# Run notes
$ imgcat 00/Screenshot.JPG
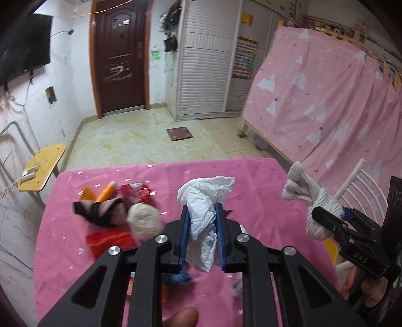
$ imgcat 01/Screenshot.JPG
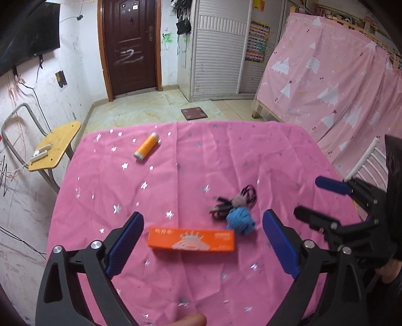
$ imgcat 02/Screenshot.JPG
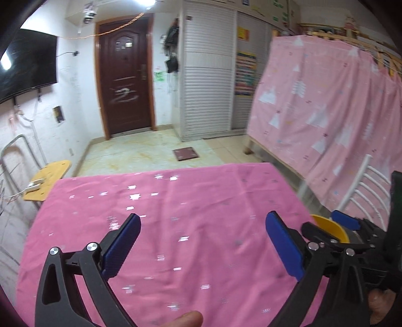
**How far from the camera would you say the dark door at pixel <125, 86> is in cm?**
189.1

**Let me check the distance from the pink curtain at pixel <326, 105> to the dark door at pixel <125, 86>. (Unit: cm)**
252.7

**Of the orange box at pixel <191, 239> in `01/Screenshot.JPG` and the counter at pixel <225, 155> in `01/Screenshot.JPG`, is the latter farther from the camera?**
yes

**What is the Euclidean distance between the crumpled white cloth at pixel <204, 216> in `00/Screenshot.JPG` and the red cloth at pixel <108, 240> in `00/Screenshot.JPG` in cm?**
16.9

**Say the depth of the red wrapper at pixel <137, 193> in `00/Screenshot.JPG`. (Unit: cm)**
23.2

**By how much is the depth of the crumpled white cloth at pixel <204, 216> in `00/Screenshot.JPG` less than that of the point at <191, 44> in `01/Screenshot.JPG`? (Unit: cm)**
122.3

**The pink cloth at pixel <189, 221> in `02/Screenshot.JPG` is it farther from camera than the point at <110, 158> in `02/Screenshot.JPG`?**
no

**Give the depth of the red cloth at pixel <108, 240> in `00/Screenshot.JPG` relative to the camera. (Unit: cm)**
17.6

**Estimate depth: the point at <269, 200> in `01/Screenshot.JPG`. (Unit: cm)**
21.1

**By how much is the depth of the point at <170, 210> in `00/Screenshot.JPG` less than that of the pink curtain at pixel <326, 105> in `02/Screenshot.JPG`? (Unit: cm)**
59.7

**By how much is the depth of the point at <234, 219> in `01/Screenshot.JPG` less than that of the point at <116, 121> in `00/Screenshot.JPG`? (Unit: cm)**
176.1

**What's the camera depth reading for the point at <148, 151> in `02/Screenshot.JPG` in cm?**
187.5

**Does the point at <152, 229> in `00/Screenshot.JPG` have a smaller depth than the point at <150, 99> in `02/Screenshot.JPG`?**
yes

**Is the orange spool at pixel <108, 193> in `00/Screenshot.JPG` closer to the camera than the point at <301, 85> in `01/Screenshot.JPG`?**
yes

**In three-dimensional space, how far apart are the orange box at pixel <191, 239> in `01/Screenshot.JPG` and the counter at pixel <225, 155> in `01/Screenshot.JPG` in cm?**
15.8

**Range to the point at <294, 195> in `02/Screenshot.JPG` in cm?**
27.8

